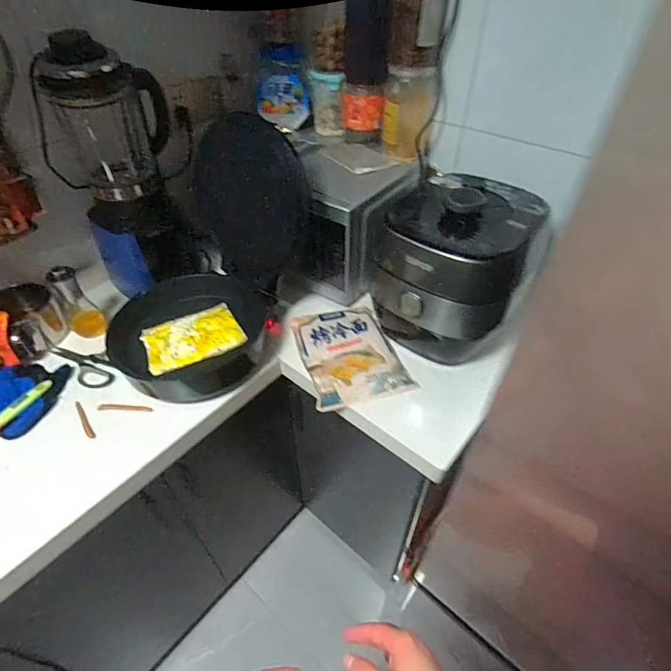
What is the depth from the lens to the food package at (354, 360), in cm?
86.2
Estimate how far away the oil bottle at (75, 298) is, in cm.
86.2
